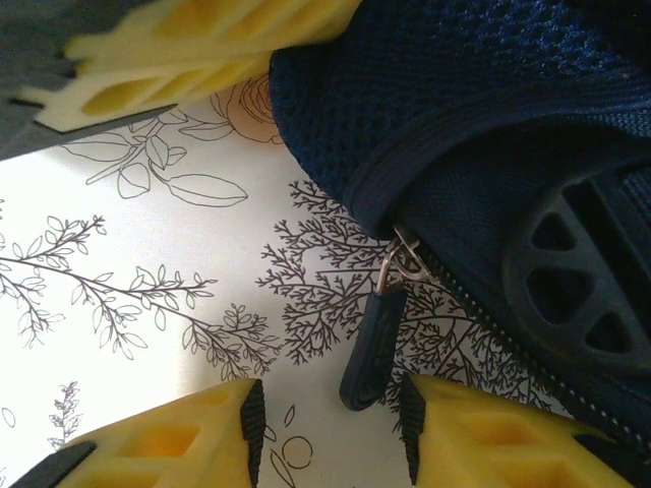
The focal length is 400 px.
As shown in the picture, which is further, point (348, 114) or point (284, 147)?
point (284, 147)

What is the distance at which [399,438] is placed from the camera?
9.5 centimetres

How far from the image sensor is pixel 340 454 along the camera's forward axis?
0.307ft

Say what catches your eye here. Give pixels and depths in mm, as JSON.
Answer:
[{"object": "zip", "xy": [373, 348], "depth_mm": 94}]

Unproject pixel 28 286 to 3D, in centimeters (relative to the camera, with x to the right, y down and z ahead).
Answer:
(-7.4, 1.0, 9.7)

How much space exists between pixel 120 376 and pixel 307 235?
0.056 metres

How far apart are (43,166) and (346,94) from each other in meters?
0.084

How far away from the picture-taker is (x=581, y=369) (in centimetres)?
5.5

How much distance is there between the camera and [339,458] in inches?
3.68

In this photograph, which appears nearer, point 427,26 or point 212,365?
point 427,26

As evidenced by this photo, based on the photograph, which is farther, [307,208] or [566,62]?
[307,208]

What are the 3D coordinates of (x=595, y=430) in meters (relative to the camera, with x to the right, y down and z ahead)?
(0.043, 0.030, 0.063)

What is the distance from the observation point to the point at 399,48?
0.064 meters

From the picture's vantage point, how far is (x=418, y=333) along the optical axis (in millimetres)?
99

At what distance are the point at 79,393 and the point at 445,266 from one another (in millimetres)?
89

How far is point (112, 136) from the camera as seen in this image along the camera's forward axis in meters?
0.103

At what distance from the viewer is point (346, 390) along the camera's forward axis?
94mm

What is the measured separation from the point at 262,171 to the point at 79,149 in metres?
0.048
